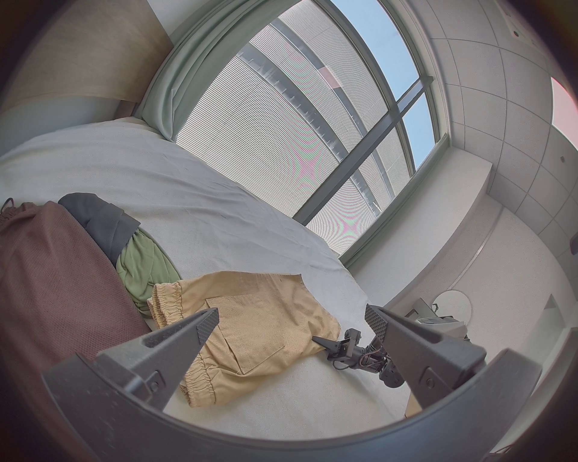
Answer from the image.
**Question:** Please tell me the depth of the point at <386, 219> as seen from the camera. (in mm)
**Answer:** Roughly 1867 mm.

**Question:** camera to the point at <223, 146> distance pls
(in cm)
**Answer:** Roughly 96.0 cm.

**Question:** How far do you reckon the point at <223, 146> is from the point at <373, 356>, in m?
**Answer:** Roughly 1.317 m.

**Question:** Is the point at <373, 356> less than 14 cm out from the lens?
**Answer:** No.

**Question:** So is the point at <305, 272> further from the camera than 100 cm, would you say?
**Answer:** No.

